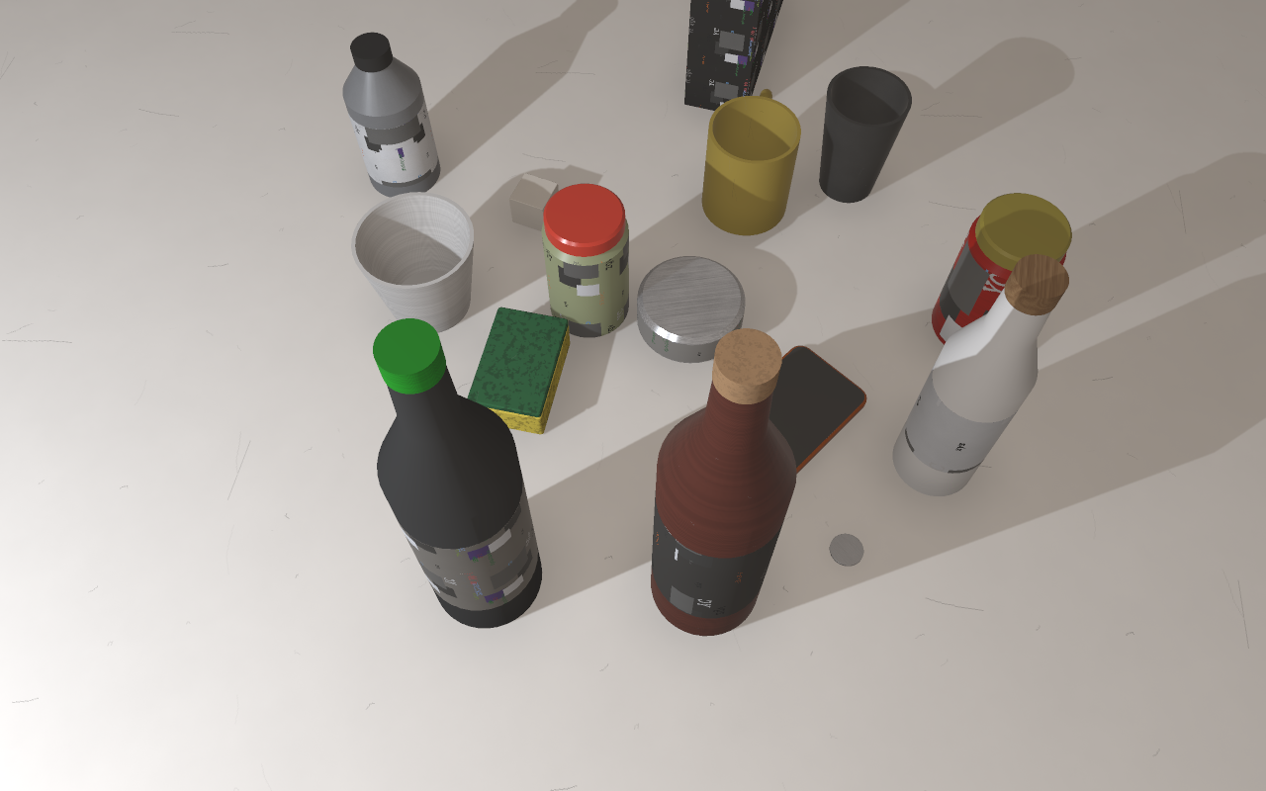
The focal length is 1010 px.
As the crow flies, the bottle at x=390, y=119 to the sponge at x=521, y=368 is 232mm.
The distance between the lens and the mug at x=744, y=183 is 808mm.
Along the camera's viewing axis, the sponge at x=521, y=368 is 757mm out.
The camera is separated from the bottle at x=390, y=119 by 802mm.
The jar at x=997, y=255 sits 699mm from the camera.
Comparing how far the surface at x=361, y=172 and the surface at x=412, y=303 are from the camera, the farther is the surface at x=361, y=172.
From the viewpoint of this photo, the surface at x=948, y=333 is 790mm away.
